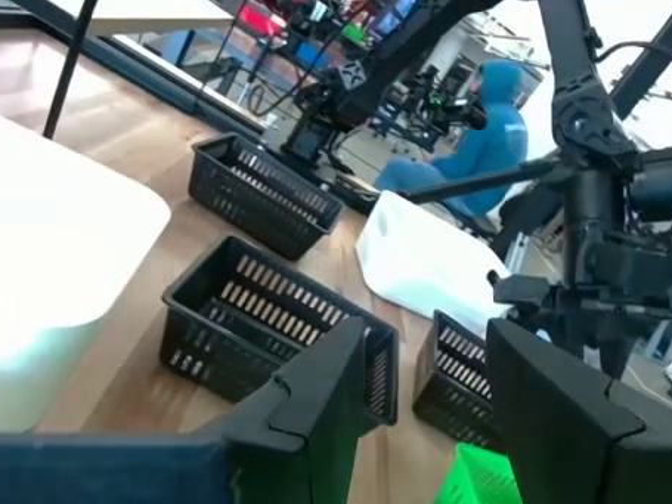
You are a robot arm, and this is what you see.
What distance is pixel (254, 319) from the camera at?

The distance from the camera to pixel (254, 319) is 393 millimeters.

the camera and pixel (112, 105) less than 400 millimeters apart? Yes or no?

no

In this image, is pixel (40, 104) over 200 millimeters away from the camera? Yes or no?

yes

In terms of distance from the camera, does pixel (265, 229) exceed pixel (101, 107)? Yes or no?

no

